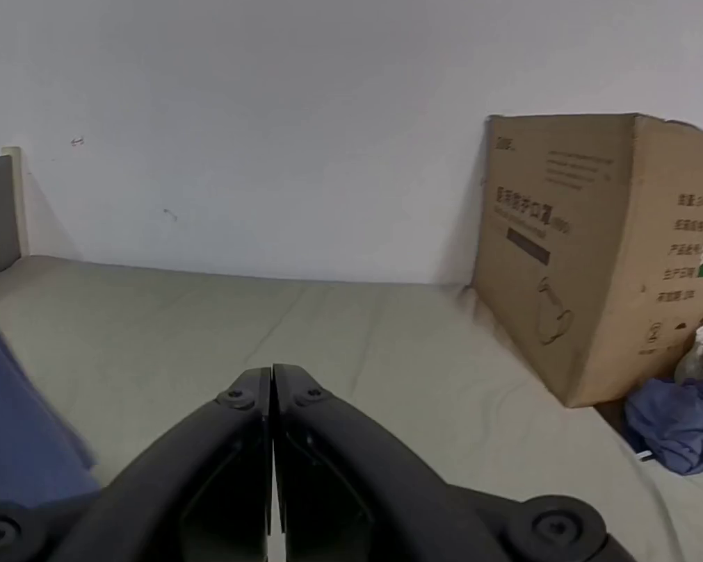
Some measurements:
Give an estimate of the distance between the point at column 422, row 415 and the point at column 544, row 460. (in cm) 21.3
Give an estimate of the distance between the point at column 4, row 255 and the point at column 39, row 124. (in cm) 46.5
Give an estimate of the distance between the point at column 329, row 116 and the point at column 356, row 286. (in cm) 48.0
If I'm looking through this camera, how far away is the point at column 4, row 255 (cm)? 95.1
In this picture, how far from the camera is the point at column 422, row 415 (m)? 0.636
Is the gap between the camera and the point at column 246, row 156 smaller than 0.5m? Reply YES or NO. NO
